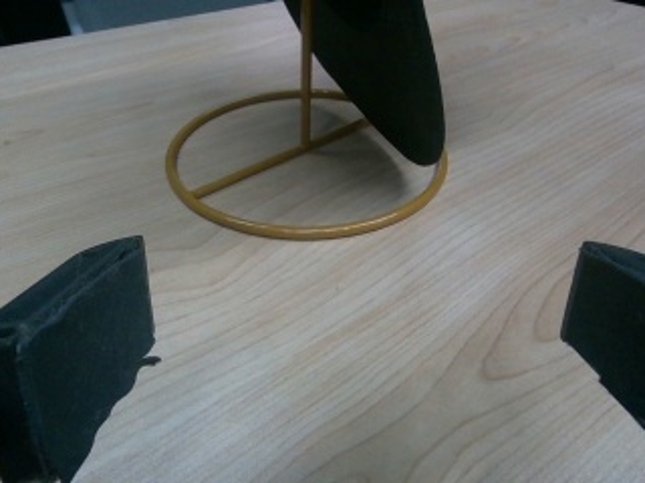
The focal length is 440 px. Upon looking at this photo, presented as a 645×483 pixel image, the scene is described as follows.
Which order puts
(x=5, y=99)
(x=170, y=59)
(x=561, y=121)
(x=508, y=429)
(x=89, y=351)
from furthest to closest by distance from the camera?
(x=170, y=59) > (x=5, y=99) > (x=561, y=121) > (x=508, y=429) > (x=89, y=351)

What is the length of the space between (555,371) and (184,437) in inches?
4.85

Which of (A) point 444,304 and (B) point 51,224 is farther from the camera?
(B) point 51,224

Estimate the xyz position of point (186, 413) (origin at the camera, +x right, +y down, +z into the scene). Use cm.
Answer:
(-4.3, 5.4, 13.6)

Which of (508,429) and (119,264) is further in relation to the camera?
(508,429)

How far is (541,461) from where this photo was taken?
0.13 m

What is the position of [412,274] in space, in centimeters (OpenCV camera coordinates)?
(3.7, 1.4, 18.3)

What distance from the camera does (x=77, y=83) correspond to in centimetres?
33.8

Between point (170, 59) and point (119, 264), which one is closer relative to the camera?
point (119, 264)

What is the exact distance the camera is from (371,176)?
0.24m

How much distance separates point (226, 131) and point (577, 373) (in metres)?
0.23

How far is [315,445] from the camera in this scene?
0.13 metres

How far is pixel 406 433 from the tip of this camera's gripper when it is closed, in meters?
0.06

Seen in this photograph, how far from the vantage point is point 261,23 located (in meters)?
0.46

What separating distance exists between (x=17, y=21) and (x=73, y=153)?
4.778 feet

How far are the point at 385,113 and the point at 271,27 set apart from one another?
30.3 centimetres

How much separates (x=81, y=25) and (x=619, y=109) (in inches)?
64.81

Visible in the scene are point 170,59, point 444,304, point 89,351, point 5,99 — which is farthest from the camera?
point 170,59

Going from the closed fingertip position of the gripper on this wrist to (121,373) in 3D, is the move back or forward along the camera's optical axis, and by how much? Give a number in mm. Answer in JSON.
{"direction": "back", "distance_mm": 36}

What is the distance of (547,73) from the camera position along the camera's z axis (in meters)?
0.36

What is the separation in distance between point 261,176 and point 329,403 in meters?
0.14

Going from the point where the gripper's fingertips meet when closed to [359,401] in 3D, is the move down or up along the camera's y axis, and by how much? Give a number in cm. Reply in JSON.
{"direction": "down", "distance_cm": 4.4}

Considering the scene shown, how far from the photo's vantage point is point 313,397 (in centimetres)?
14.1

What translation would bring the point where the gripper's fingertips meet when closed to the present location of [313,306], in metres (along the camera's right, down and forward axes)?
(-0.012, 0.018, 0.056)

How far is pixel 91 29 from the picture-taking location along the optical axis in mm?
1475

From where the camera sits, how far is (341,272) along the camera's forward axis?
18.4cm

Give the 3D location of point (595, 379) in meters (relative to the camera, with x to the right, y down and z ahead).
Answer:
(0.092, 0.046, 0.147)
